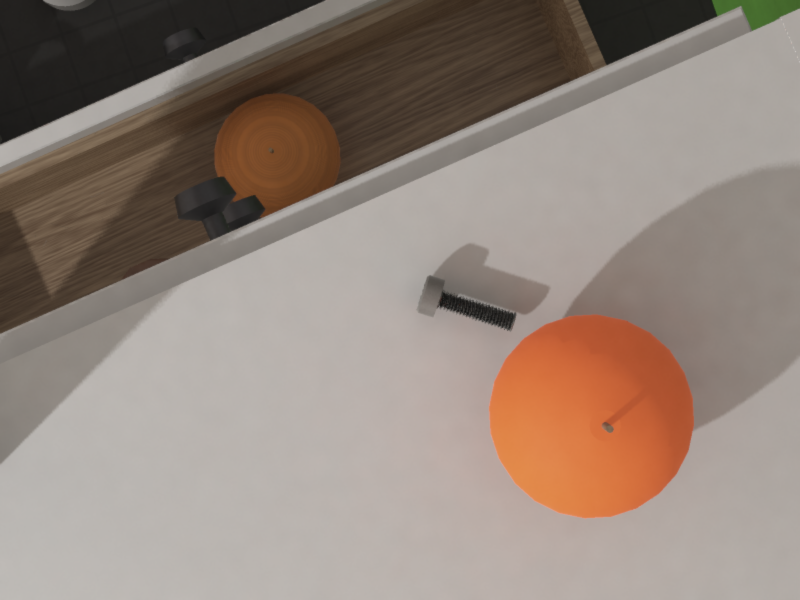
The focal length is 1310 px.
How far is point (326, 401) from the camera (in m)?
0.51
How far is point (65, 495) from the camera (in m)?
0.51
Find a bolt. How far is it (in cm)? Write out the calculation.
Location: (461, 305)
Edge pixels: (421, 293), (513, 323)
Size in pixels = √((513 − 421)² + (323 − 293)²) = 97 px
Real size ≈ 3.7 cm
Depth = focal length × real size / size in pixels = 1310 × 3.7 / 97 = 50.0 cm
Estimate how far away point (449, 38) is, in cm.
87.9
